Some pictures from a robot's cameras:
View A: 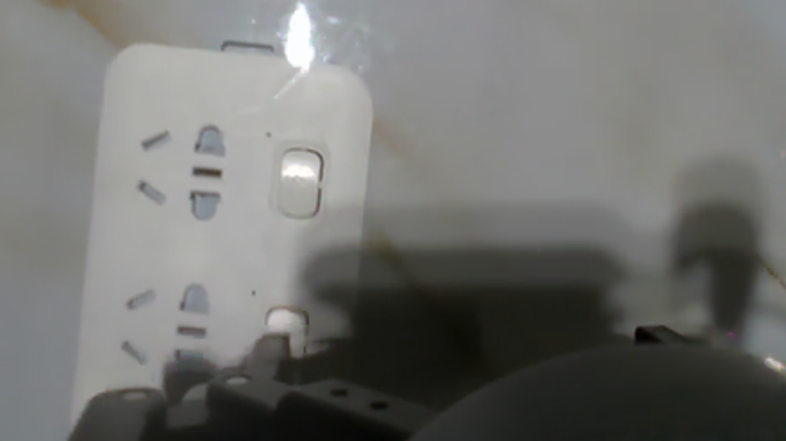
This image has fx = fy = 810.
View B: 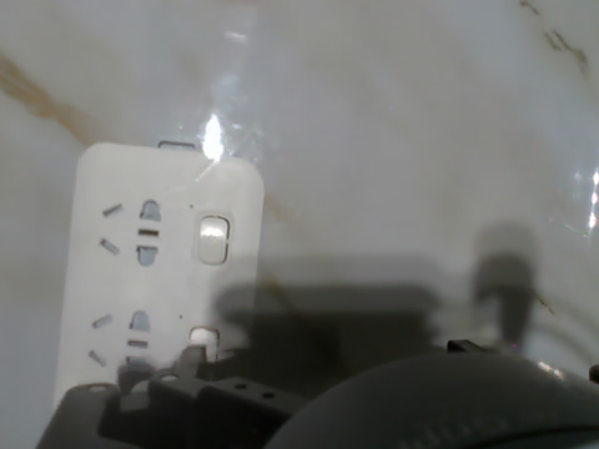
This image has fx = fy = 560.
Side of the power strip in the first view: left.
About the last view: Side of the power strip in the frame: left.
